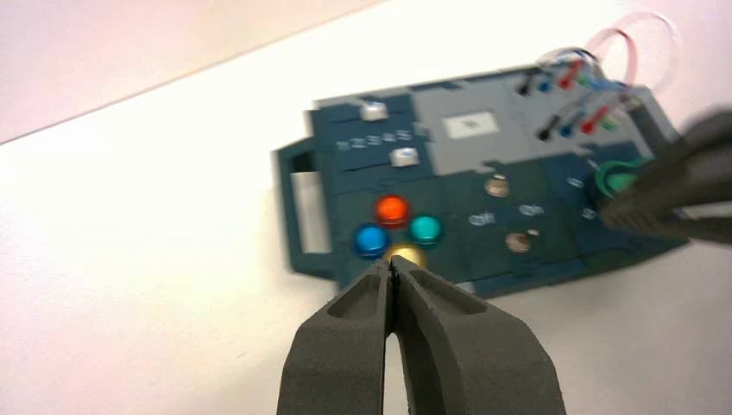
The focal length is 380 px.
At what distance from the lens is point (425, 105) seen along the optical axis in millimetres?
381

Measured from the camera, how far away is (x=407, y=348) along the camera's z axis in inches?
4.58

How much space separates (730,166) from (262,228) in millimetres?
377

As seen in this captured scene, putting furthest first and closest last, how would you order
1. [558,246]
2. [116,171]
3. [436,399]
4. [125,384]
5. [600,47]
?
[600,47] → [116,171] → [125,384] → [558,246] → [436,399]

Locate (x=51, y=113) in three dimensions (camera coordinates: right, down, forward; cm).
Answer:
(-39.1, -12.0, 46.2)

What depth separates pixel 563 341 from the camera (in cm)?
36.3

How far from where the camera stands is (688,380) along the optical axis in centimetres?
35.0

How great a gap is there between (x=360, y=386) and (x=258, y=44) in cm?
54.0

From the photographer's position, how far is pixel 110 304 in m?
0.387

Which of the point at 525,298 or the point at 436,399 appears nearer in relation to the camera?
the point at 436,399

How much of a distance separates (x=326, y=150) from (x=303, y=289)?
0.145 meters

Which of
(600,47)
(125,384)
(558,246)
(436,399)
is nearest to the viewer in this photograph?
(436,399)

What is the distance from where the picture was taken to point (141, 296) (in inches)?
15.33

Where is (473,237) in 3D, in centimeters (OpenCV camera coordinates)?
(9.4, 2.4, 32.5)

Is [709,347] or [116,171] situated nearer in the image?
[709,347]

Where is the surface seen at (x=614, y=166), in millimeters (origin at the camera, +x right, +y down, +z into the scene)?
(221, -38, 328)

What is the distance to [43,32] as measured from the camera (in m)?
0.394

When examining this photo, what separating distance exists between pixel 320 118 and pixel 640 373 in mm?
394

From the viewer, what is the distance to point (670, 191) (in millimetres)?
194

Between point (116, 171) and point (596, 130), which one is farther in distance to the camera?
point (116, 171)

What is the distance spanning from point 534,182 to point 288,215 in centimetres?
22.8

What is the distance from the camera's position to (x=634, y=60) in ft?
1.579

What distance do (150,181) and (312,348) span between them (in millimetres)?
446
